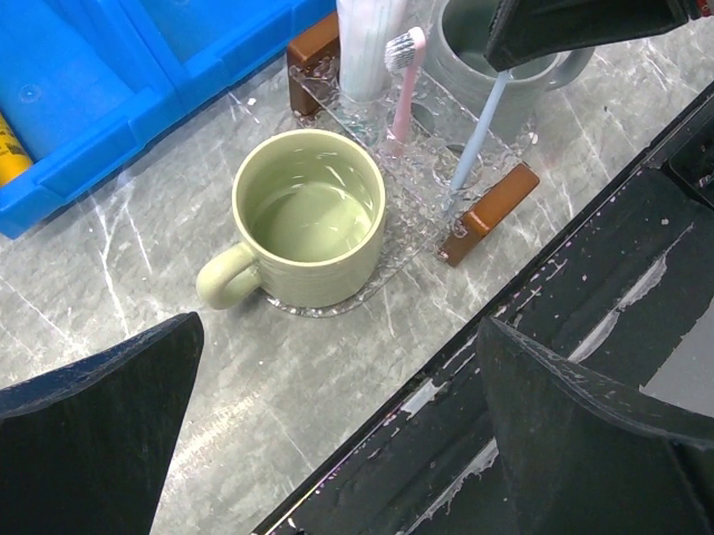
The camera sees the green mug @ (333, 268) at a depth of 11.1 inches.
The real-world distance between the green mug @ (333, 268) and the spot at pixel (74, 87) is approximately 11.3 inches.
Measured from the camera, the closer of the spot at pixel (74, 87) and the spot at pixel (415, 51) is the spot at pixel (415, 51).
The spot at pixel (199, 256) sits 14.3 inches from the camera.
